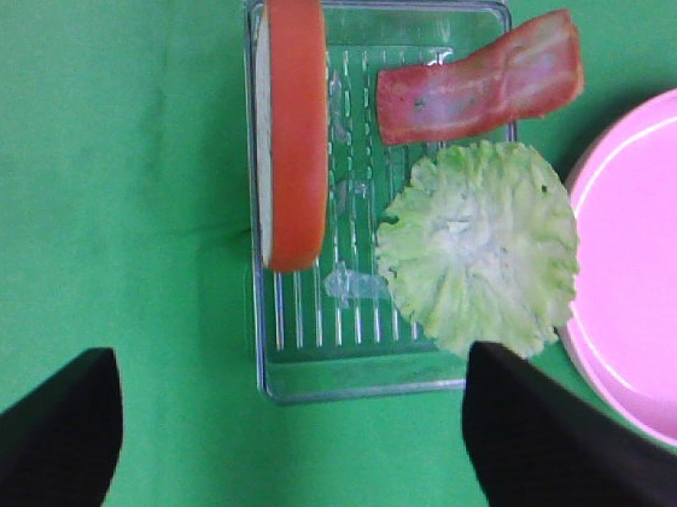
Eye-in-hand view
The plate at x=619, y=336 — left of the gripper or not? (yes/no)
No.
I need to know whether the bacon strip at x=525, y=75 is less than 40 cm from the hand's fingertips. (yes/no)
Yes.
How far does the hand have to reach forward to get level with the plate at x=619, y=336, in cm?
20.1 cm.
